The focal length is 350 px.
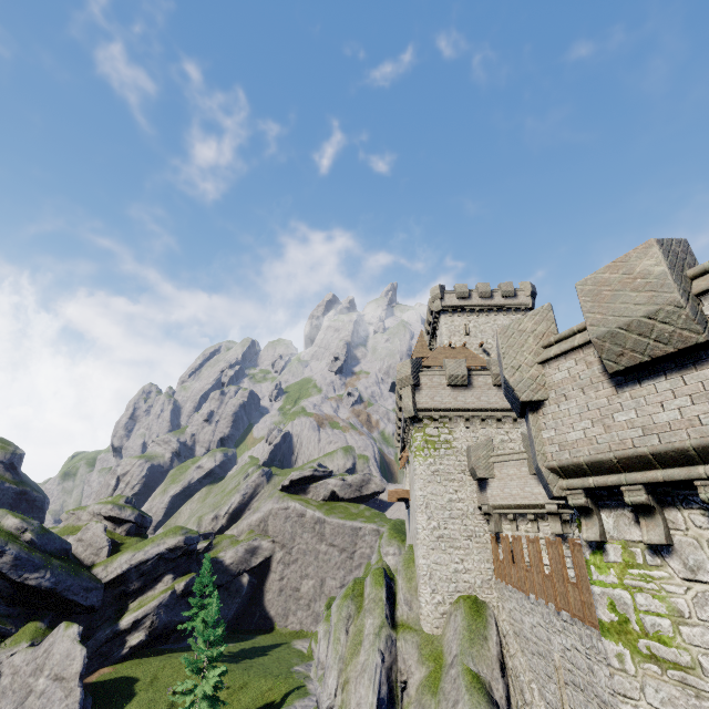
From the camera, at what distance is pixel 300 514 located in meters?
58.2

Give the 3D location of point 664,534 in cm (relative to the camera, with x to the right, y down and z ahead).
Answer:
(467, 272, 535)

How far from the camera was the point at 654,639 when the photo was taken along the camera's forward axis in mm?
5332

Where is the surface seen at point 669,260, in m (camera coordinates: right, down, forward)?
(4.83, -1.43, 5.43)

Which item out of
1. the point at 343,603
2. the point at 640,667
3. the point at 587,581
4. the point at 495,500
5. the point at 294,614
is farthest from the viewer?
the point at 294,614

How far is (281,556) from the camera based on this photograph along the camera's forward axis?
56.8 metres

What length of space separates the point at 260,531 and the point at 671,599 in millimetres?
63936

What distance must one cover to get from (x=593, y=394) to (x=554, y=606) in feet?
33.5

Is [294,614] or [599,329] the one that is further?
[294,614]

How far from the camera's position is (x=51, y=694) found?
30.8 m

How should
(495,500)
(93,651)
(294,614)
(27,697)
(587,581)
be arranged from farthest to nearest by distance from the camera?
(294,614) → (93,651) → (27,697) → (495,500) → (587,581)

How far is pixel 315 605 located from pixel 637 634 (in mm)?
57126

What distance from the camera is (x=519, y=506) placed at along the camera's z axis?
58.3ft

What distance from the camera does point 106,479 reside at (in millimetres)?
79875

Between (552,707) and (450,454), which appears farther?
(450,454)

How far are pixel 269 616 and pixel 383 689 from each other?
47323 millimetres

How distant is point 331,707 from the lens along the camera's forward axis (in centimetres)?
1588

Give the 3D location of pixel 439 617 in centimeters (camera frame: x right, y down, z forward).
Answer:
(450, 1397, 1883)

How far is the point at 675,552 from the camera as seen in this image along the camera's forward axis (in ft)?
17.4

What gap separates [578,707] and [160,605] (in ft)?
157

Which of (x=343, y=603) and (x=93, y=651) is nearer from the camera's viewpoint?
(x=343, y=603)

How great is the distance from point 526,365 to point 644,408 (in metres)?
2.29

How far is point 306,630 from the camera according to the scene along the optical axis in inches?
1996
